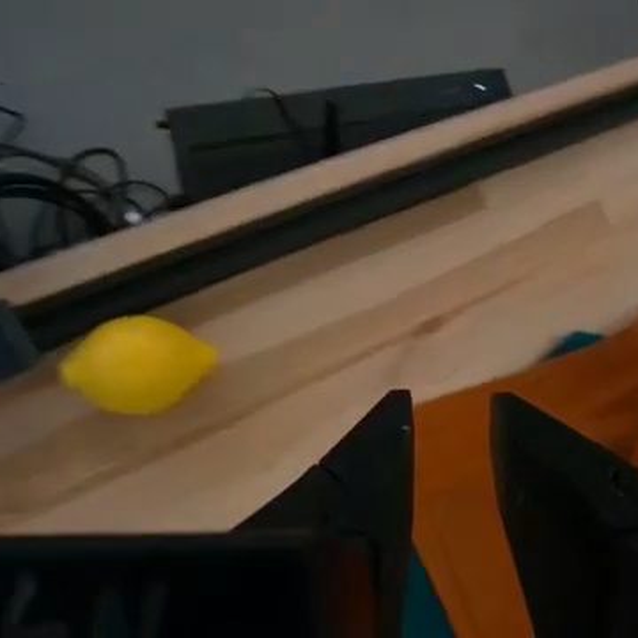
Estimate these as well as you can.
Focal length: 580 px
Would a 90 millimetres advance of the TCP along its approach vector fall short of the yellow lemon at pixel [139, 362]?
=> yes
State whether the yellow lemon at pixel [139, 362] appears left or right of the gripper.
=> left
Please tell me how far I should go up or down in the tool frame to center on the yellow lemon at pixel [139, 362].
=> down by 41 millimetres
